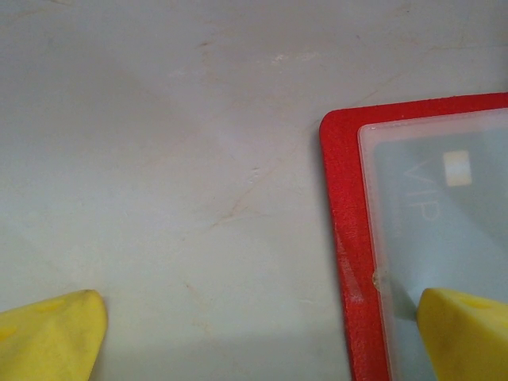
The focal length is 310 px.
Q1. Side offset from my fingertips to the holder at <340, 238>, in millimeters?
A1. About 25 mm right.

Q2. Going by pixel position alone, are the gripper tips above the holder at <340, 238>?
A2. No.

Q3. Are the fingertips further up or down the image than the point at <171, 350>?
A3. In the image, the fingertips appear further up.

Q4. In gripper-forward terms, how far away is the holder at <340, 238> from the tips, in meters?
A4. Roughly 0.013 m.

